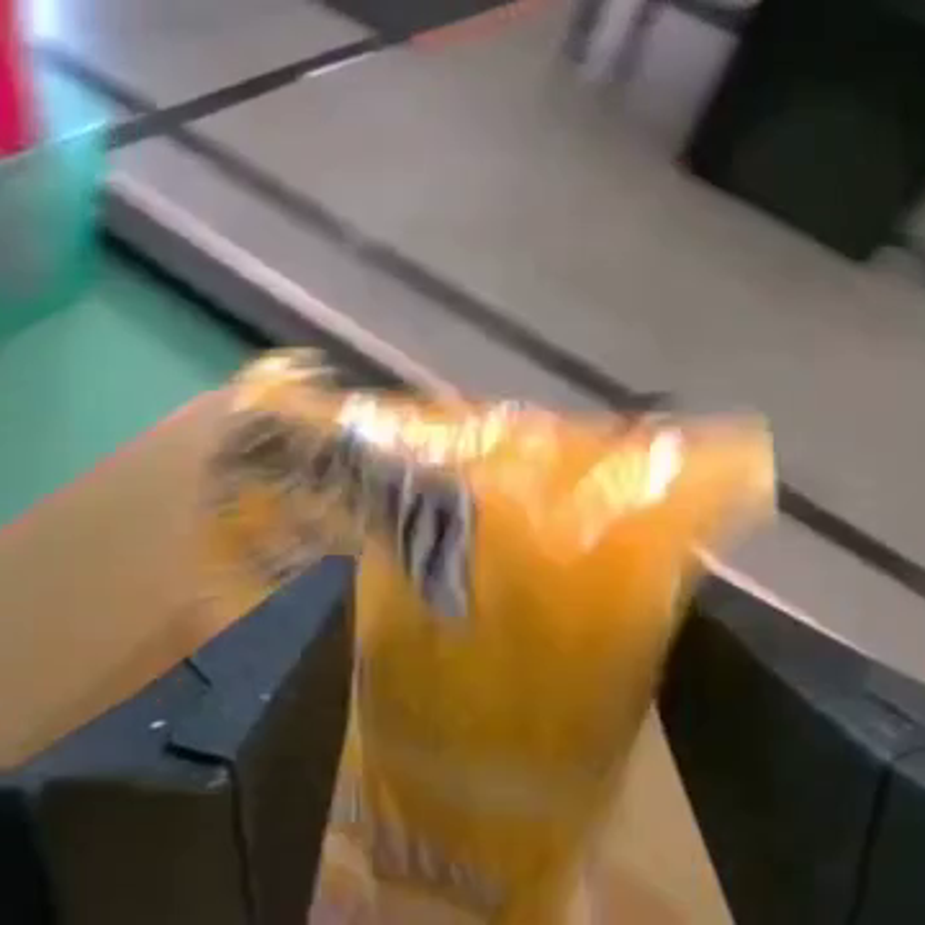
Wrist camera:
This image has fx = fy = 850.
> How long is a straight line from the fingertips to the yellow packet at pixel (507, 641)? (in millimetres)
23 mm
